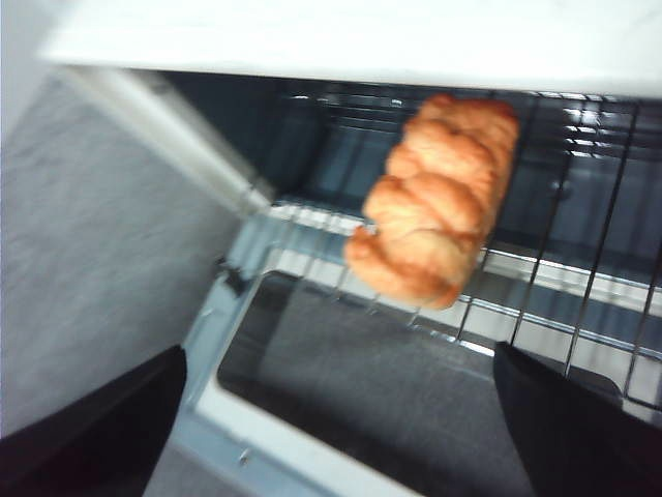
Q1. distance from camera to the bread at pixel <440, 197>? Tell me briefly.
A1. Maybe 19.8 cm.

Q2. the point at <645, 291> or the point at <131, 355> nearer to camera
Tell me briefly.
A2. the point at <645, 291>

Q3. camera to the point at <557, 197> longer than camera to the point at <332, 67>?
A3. Yep

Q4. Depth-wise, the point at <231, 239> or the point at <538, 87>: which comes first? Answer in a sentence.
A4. That would be the point at <538, 87>.

